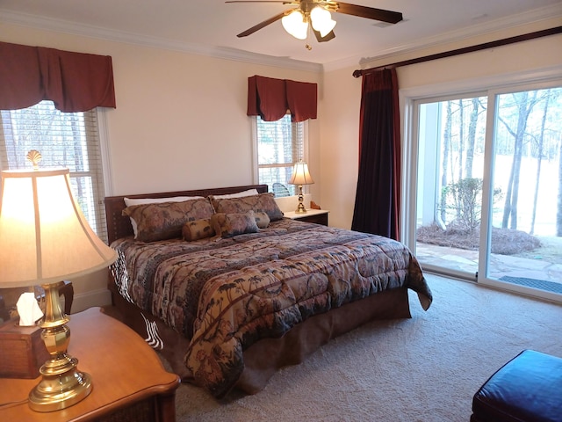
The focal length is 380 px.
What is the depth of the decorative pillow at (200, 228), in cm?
339.5
